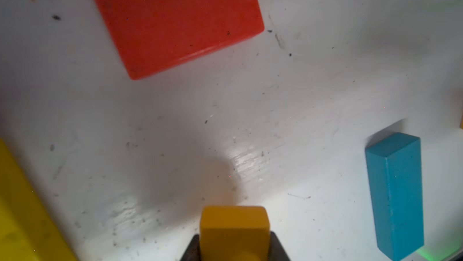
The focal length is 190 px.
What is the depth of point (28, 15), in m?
0.070
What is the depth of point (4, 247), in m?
0.076
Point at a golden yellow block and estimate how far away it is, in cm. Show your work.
Position in the image: (233, 226)
Edge pixels: (201, 257), (267, 257)
Apparent size = 267 - 201 = 66 px
Real size ≈ 2.7 cm
Depth = focal length * real size / apparent size = 190 * 2.7 / 66 = 7.8 cm
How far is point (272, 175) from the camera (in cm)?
11.3
